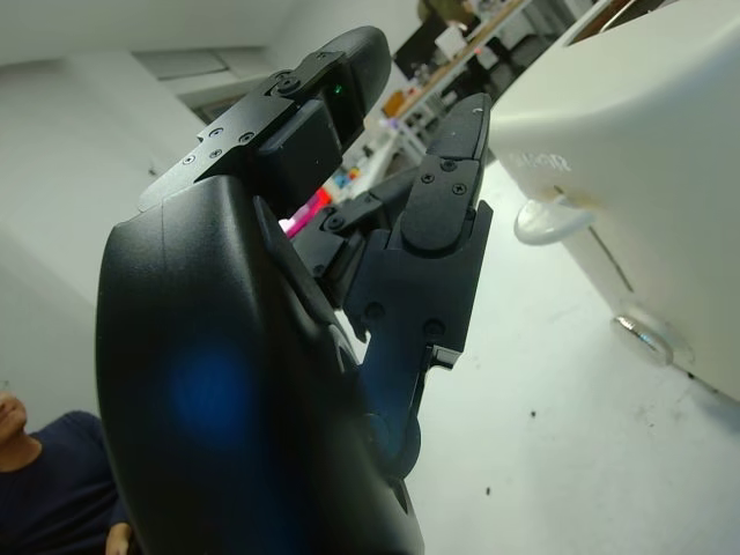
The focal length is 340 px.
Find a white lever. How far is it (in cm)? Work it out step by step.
Pixel: (544, 222)
Endpoints: (515, 225), (592, 214)
Size in pixels = sqrt((592 - 515)^2 + (225 - 214)^2) = 78 px
True size ≈ 3.2 cm
Distance = focal length * true size / size in pixels = 340 * 3.2 / 78 = 13.9 cm
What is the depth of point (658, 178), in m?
0.101
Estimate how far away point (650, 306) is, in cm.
15.7
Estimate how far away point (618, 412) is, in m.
0.204
